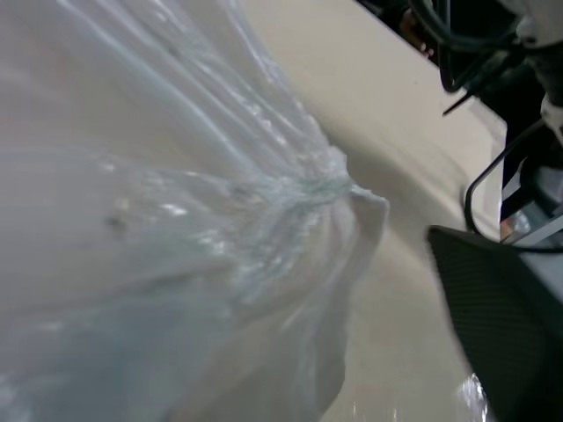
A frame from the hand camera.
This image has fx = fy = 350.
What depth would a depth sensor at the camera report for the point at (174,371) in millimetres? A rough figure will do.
The depth is 126 millimetres.
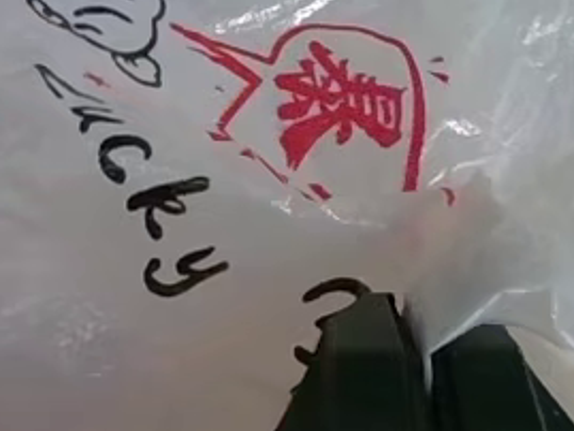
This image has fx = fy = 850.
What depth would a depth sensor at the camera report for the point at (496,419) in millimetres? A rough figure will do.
The depth is 69 millimetres.
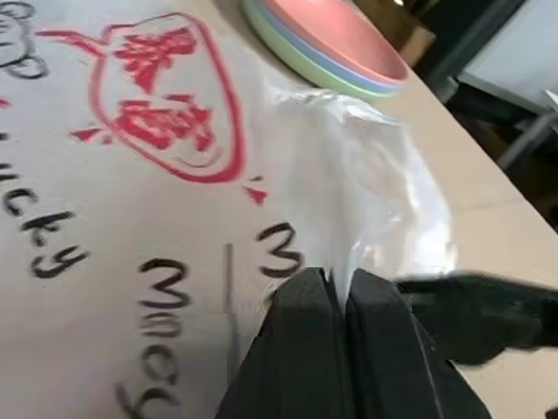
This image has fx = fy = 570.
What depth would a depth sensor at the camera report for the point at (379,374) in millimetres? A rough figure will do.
The depth is 65 millimetres.
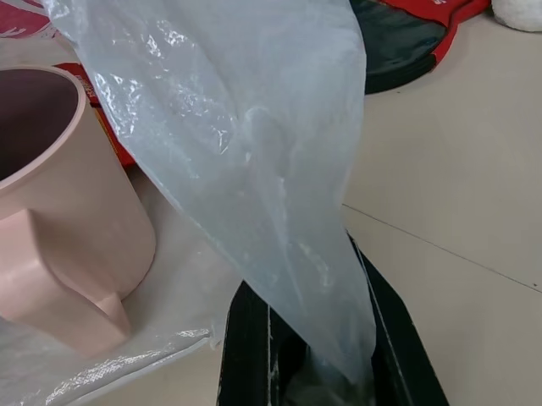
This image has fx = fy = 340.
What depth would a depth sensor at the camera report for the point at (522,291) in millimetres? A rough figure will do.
The depth is 170 millimetres.
